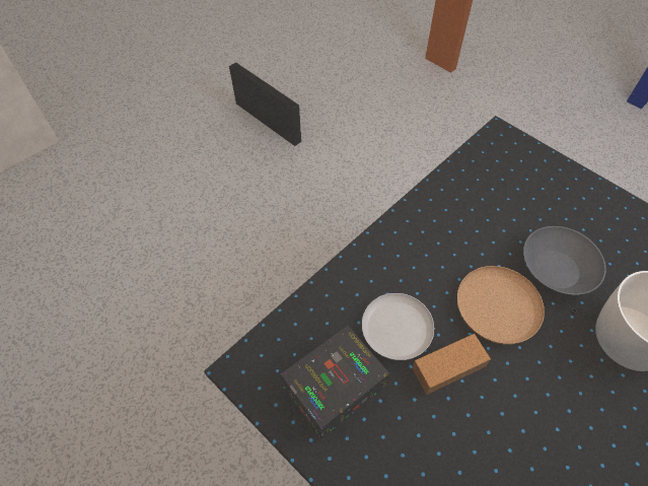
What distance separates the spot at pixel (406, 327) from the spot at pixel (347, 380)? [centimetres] Around 19 cm
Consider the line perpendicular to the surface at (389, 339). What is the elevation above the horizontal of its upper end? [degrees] Around 90 deg
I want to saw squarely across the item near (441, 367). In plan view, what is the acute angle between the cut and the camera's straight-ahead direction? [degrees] Around 23 deg
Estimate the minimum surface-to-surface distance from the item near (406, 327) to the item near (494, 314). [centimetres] Around 6 cm
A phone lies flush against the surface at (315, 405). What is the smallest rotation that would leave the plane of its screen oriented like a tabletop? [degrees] Around 0 deg
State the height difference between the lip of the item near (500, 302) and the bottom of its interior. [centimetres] Around 2 cm
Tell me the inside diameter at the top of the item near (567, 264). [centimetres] Around 17 cm
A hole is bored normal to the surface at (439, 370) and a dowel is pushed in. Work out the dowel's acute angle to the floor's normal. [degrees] Around 0 deg
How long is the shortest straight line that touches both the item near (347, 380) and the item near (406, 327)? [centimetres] Around 2 cm
